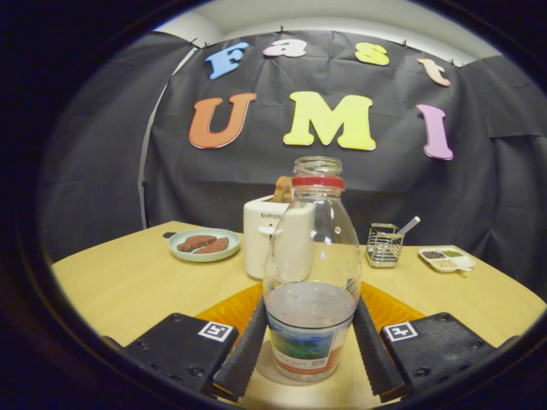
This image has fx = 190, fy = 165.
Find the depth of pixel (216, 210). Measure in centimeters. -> Around 73.8 cm
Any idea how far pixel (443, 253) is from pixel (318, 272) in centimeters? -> Around 55.8 cm
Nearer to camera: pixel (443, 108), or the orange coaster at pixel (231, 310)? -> The orange coaster at pixel (231, 310)
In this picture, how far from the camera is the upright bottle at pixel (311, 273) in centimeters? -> Around 8.9 cm
